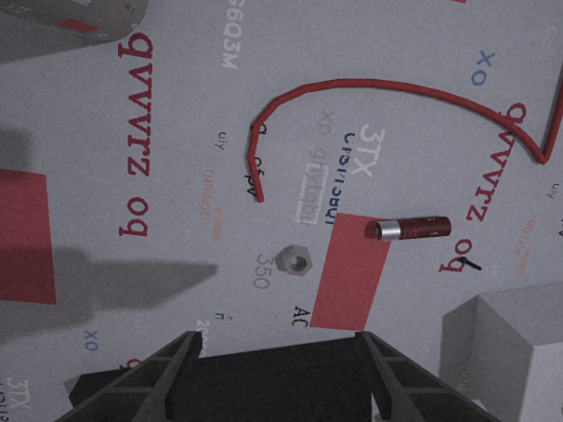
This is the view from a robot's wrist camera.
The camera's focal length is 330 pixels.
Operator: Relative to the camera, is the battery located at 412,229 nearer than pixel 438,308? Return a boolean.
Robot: true
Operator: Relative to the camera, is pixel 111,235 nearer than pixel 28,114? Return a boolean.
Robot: false
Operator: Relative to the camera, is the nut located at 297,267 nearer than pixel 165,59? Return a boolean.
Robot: false
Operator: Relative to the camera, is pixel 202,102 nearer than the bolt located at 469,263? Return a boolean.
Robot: true
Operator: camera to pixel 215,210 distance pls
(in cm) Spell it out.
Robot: twenty-three centimetres
